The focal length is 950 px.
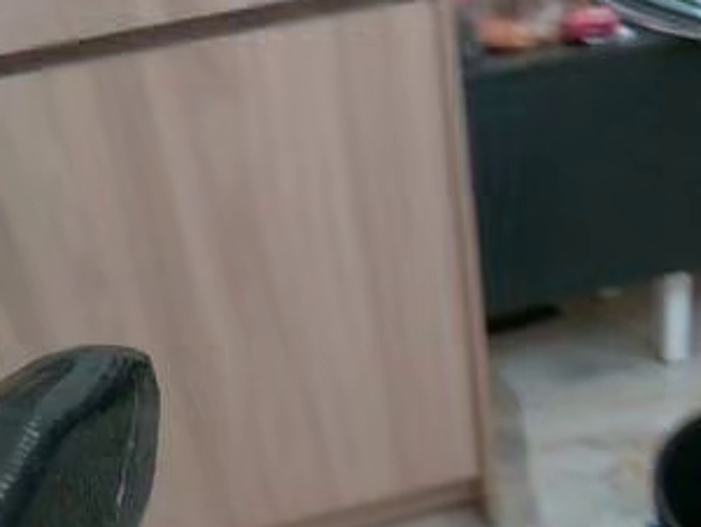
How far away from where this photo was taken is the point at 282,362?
1.061 meters

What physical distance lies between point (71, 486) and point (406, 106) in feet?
3.013

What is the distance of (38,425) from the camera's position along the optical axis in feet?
0.243

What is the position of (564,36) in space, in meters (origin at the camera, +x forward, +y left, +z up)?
(1.218, -0.275, 0.293)

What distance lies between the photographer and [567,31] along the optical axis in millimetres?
1217

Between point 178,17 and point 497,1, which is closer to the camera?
point 178,17

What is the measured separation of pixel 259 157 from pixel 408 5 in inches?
8.24

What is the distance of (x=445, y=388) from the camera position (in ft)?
3.682

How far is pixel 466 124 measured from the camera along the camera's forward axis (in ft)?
3.810

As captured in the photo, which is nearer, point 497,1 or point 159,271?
point 159,271

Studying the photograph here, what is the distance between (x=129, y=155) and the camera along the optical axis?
0.935 m

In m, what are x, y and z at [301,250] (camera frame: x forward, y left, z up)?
(1.011, 0.052, 0.014)

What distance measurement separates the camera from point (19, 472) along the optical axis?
2.71 inches

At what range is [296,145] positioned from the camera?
966 millimetres

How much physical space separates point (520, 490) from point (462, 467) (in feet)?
0.479

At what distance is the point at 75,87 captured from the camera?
0.901 m

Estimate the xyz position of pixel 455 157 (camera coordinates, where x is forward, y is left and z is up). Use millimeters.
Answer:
(1005, -111, 113)

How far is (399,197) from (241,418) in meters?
0.312

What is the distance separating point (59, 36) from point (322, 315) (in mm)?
391

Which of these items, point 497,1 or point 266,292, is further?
point 497,1

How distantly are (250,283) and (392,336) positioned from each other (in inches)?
7.00
